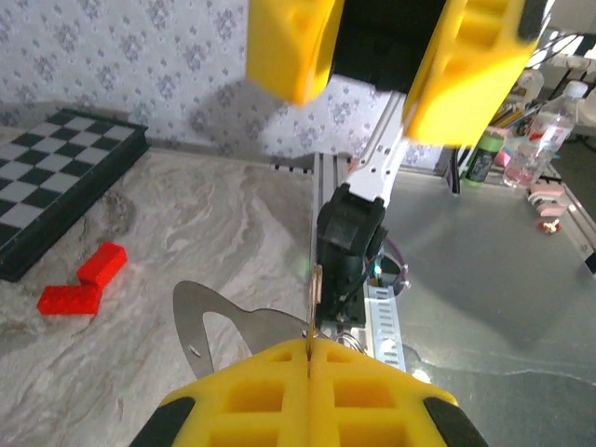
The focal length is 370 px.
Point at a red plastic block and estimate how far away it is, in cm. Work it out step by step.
Pixel: (108, 260)
Edge pixels: (87, 283), (120, 247)
Size in pixels = √((120 - 87)² + (283 - 247)²) = 49 px
Real size ≈ 6.2 cm
Depth = focal length · real size / size in pixels = 370 · 6.2 / 49 = 46.8 cm
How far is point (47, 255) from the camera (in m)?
0.508
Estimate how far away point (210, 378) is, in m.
0.071
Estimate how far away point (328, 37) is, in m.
0.112
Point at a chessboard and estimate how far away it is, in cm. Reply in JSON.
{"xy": [59, 167], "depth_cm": 58.3}
